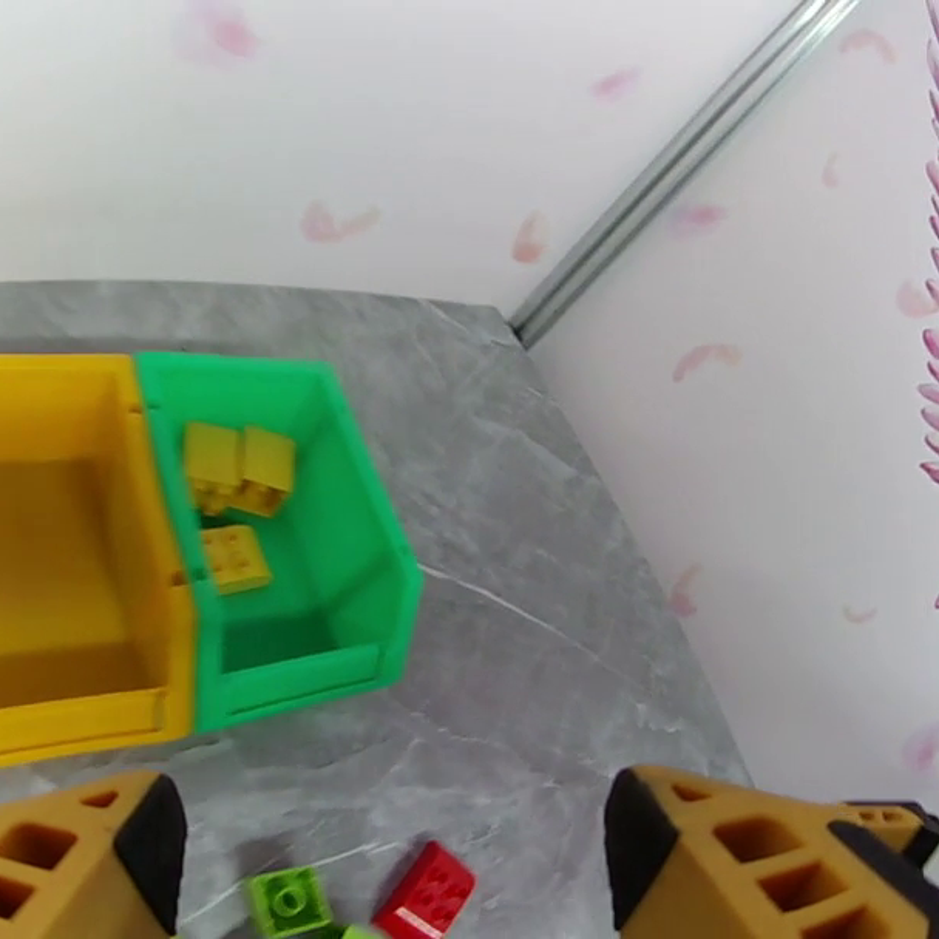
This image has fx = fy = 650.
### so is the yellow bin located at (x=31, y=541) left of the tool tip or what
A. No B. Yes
B. Yes

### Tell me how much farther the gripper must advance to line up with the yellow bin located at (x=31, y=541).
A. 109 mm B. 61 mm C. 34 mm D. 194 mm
D. 194 mm

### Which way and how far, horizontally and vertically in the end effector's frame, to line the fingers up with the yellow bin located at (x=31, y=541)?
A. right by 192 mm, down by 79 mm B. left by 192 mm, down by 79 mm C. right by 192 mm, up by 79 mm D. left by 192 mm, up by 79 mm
B. left by 192 mm, down by 79 mm

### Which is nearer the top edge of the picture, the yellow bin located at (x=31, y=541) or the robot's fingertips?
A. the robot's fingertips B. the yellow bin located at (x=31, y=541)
B. the yellow bin located at (x=31, y=541)

